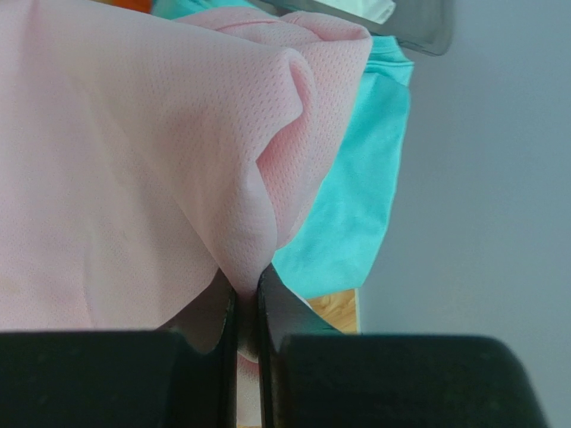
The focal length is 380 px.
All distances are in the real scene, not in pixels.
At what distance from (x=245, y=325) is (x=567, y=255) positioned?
413mm

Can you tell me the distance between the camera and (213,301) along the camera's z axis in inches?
3.65

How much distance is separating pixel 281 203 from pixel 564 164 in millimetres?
383

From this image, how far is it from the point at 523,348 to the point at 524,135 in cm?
22.1

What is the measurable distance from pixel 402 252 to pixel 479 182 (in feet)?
0.394

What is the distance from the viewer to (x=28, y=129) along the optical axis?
18.8 cm

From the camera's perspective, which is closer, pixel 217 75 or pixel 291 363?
pixel 291 363

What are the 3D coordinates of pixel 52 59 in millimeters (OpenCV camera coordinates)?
(-114, -76, 177)

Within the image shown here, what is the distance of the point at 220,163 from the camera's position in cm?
10.5

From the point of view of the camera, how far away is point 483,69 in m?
0.420

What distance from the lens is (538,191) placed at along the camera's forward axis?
0.402 metres

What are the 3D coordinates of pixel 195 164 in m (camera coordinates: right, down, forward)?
(-0.027, -0.015, 0.113)

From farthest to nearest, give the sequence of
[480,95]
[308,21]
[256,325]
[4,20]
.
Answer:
[480,95], [4,20], [308,21], [256,325]

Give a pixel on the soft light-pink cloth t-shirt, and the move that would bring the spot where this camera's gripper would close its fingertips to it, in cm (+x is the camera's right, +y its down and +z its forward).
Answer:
(55, 178), offset (-10.8, -3.5, 4.2)

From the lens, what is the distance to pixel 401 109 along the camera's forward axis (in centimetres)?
31.5

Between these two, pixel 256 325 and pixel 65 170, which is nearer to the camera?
pixel 256 325

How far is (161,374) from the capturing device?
31 millimetres

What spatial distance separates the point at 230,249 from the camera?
109 millimetres
